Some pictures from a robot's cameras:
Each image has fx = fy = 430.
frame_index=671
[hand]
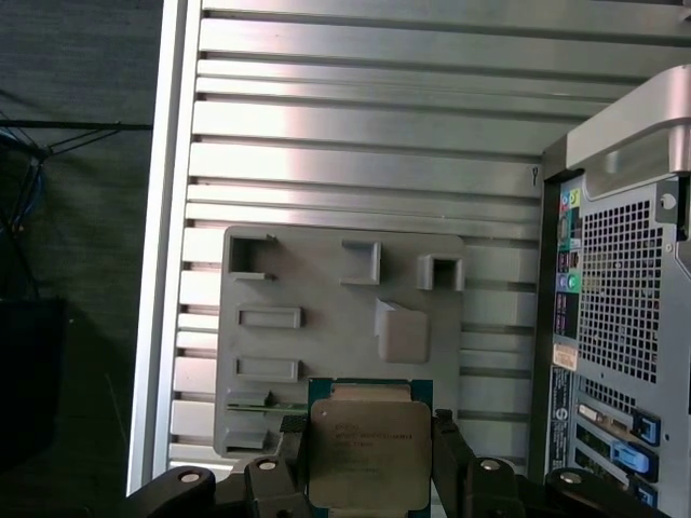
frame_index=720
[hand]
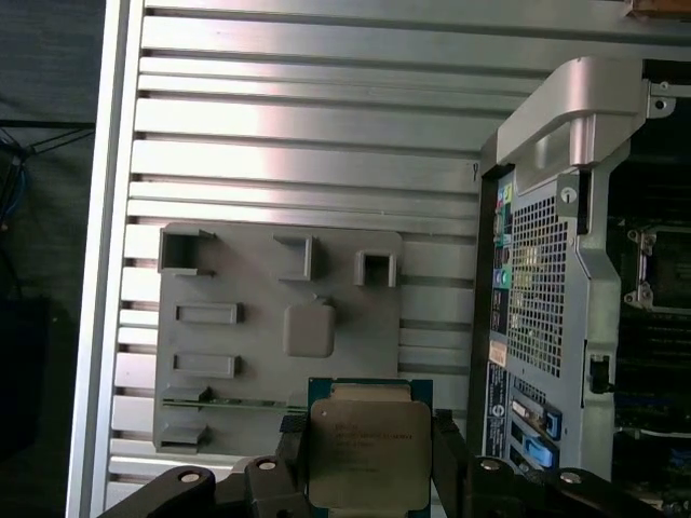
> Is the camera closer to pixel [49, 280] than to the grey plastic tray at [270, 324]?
Nope.
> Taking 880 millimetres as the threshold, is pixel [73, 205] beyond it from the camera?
Yep.
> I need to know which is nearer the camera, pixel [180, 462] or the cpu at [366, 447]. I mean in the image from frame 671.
the cpu at [366, 447]
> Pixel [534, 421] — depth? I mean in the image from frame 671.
Roughly 373 millimetres.
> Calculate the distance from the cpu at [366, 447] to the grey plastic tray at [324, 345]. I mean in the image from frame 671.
Estimated: 237 millimetres.
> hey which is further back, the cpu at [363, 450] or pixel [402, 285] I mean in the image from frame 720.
I'd go with pixel [402, 285].
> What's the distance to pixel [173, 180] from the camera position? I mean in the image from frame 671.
Roughly 403 millimetres.
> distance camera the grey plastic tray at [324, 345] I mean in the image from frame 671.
Depth: 386 millimetres.
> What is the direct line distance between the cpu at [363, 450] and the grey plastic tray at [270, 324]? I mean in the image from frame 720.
My estimate is 249 millimetres.
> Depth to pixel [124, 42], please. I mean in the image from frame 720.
Its depth is about 405 millimetres.
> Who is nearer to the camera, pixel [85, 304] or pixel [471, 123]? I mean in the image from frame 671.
Going with pixel [471, 123].
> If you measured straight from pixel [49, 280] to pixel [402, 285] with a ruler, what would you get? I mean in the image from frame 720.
Straight line: 1264 millimetres.
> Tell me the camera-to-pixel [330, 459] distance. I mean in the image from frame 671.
The camera is 150 millimetres from pixel [330, 459].
